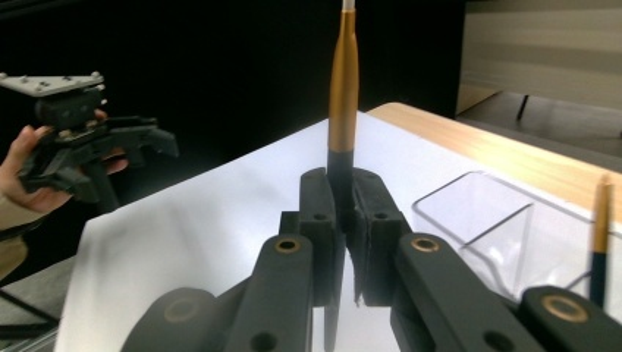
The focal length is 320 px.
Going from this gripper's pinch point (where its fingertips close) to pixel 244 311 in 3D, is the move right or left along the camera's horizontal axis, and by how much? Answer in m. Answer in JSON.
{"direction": "left", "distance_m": 0.019}

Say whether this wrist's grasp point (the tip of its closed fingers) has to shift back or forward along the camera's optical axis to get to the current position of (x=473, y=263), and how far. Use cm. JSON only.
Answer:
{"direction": "forward", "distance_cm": 6.1}

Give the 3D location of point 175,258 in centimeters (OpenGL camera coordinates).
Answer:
(-15.9, -9.9, -37.4)

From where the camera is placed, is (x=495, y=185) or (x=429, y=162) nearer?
(x=495, y=185)

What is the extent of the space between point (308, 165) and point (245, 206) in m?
0.113

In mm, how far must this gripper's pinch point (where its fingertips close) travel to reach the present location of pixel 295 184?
336

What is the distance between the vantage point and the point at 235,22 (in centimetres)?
107.3

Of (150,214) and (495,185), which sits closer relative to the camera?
(495,185)

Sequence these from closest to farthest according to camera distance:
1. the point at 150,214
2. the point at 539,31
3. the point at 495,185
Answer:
the point at 495,185
the point at 150,214
the point at 539,31

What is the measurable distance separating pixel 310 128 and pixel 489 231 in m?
0.433

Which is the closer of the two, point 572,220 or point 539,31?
point 572,220

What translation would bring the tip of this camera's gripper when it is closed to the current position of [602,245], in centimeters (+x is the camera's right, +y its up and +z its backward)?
(13.7, -2.9, -4.6)

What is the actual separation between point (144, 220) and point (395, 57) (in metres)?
1.233

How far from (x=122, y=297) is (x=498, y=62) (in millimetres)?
1628

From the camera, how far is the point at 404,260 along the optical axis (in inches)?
2.64

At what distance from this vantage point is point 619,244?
0.232 m

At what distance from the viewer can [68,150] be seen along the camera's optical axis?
0.317 m

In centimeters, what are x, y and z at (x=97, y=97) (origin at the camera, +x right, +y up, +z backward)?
(-23.2, 8.5, -34.5)

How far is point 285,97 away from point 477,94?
1240mm

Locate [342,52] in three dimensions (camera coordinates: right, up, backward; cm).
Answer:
(0.9, 3.3, -8.5)

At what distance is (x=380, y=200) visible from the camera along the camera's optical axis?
0.086 metres

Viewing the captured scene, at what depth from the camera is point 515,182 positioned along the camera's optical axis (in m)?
0.350

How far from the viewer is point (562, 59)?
119.9 cm

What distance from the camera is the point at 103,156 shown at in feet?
1.220

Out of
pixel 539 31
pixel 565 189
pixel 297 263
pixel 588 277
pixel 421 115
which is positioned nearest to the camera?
pixel 297 263

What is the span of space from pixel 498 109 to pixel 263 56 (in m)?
1.383

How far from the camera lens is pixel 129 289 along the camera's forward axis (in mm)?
349
